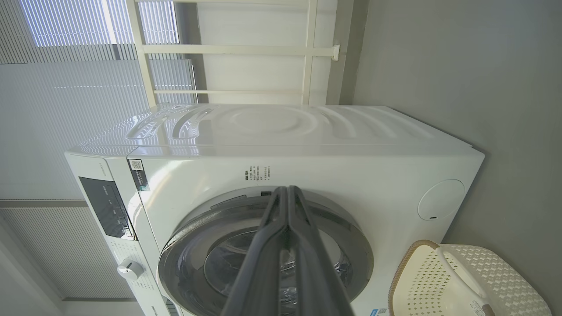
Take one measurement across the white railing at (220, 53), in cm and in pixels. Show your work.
True size ≈ 88.7 cm
Edge pixels: (137, 53), (338, 53)
Size in pixels = 338 − 137 = 201 px
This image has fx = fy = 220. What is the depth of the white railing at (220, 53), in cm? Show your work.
Distance = focal length × true size / size in pixels = 220 × 88.7 / 201 = 97.1 cm
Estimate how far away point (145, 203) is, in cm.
36.7
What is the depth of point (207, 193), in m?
0.360
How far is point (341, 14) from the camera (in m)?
0.963
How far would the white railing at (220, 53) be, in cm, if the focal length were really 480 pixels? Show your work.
Distance = focal length × true size / size in pixels = 480 × 88.7 / 201 = 211.8 cm
